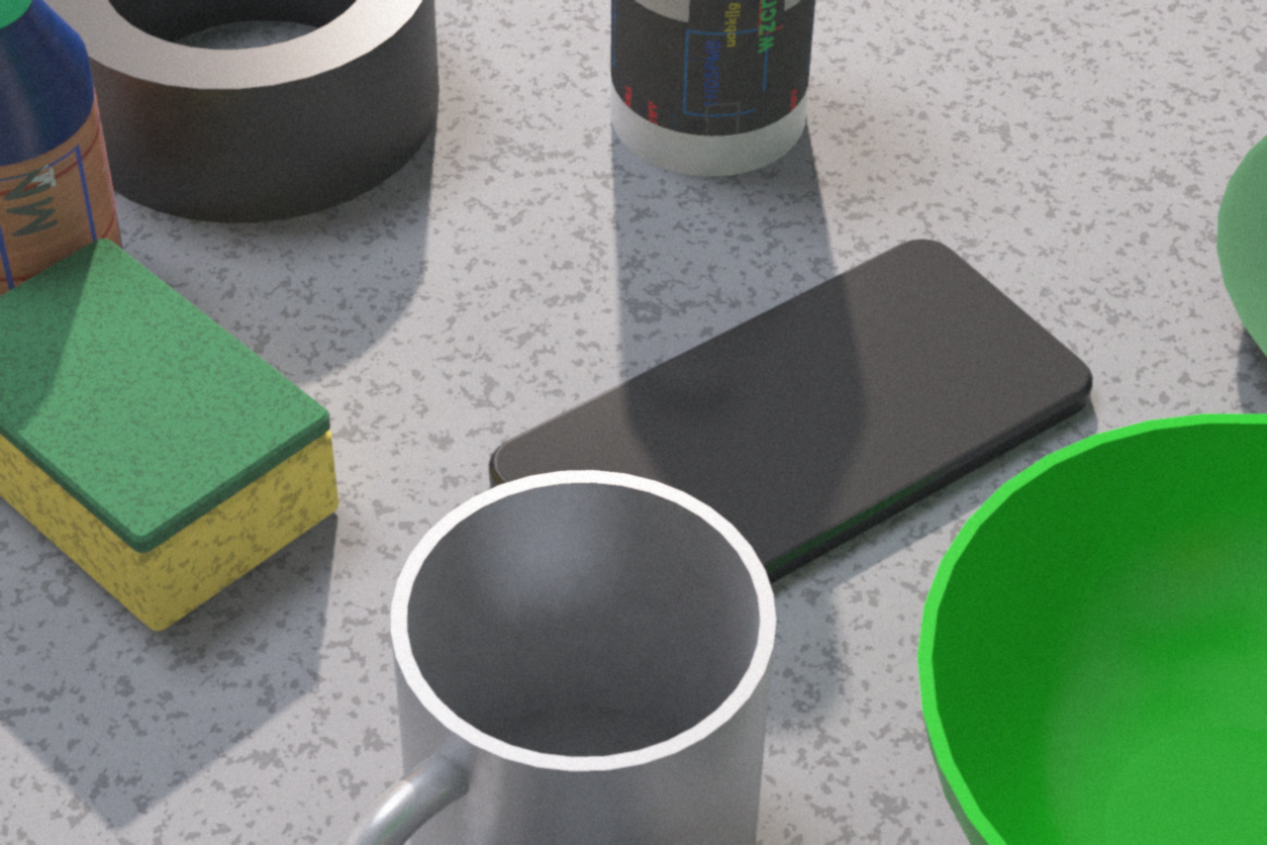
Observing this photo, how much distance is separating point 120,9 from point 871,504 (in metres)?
0.271

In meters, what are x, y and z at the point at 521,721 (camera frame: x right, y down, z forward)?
(-0.026, 0.069, 0.577)

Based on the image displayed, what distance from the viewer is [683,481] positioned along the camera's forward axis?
2.047 ft

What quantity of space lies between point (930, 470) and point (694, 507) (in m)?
0.125

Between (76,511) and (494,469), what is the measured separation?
0.340ft

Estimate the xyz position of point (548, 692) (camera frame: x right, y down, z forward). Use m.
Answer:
(-0.020, 0.062, 0.575)

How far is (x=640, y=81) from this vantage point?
2.303 ft

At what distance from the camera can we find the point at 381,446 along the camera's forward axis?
64.2cm

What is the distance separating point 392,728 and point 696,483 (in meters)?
0.101

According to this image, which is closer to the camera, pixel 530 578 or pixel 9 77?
pixel 530 578

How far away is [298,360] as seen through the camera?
2.174 ft

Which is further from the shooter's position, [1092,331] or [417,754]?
[1092,331]

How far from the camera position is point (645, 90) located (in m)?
0.702

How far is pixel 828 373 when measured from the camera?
65.1 centimetres

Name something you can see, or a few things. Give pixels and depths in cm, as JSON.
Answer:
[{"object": "phone", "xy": [828, 405], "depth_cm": 64.3}]

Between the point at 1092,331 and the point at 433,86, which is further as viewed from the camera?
the point at 433,86

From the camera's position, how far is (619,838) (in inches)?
19.35

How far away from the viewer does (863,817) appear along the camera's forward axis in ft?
1.854
